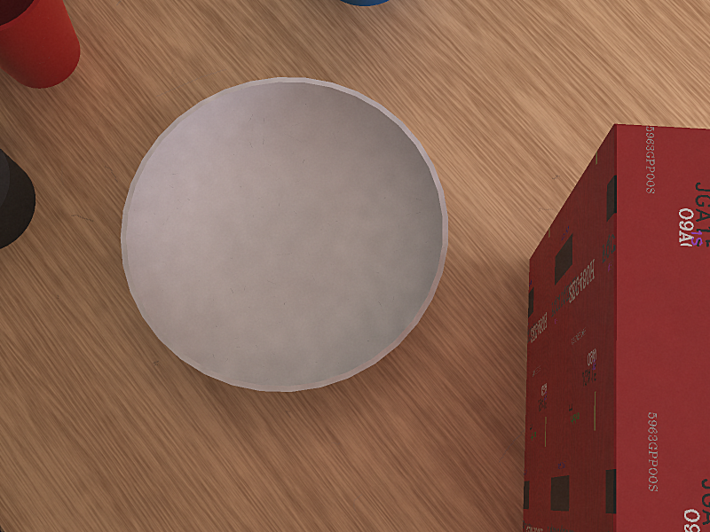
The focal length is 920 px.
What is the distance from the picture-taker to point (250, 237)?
53.8 centimetres

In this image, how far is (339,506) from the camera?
50.3cm

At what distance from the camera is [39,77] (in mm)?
552

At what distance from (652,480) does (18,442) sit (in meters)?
0.355

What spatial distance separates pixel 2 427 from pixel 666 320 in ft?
1.217

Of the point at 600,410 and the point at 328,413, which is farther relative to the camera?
the point at 328,413

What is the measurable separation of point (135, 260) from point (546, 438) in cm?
23.4

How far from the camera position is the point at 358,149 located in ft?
1.752

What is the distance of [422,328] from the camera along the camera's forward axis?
1.726 feet

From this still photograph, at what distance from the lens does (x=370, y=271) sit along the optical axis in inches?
20.86

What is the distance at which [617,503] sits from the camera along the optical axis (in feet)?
1.010

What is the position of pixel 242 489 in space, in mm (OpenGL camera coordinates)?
(-62, -123, -506)

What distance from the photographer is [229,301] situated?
528 millimetres

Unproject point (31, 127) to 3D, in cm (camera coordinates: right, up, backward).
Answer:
(-19.7, 8.5, -56.3)

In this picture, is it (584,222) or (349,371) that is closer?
(584,222)

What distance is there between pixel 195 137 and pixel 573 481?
28.3cm
